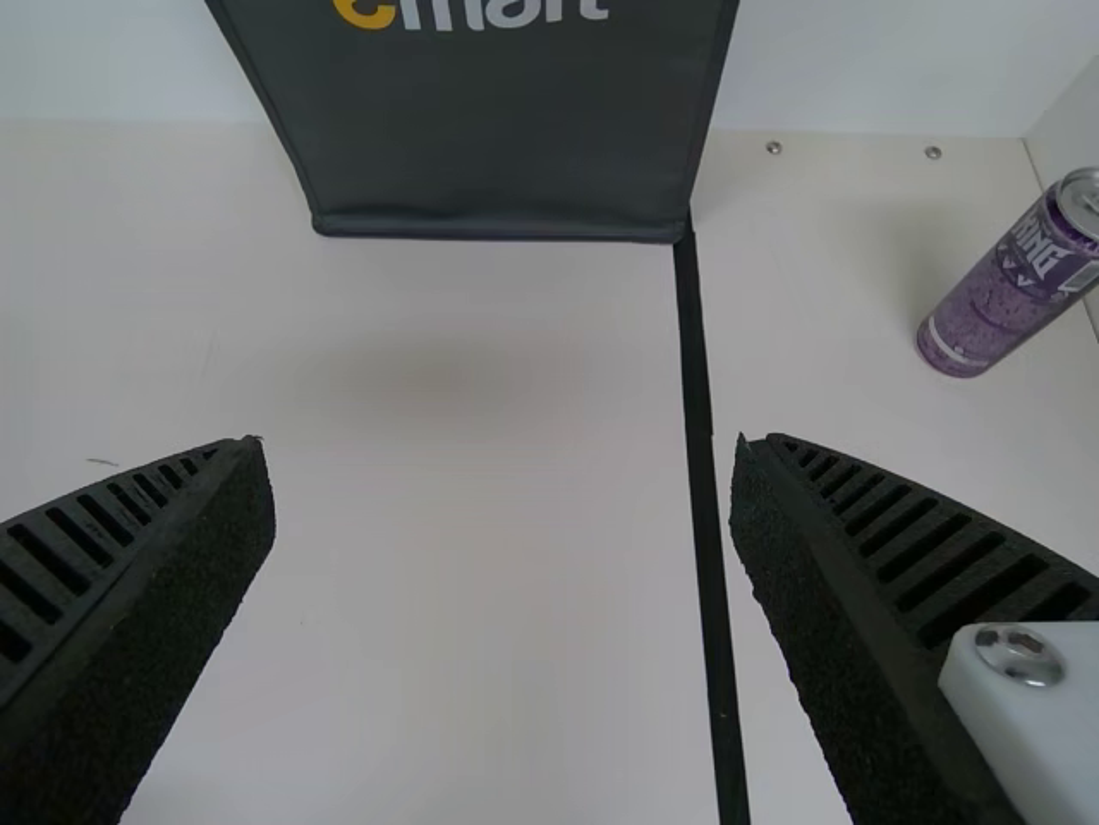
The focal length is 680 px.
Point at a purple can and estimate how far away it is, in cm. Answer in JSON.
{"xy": [1013, 284], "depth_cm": 40.7}
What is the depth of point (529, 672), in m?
0.406
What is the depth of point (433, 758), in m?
0.386
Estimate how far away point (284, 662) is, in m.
0.405
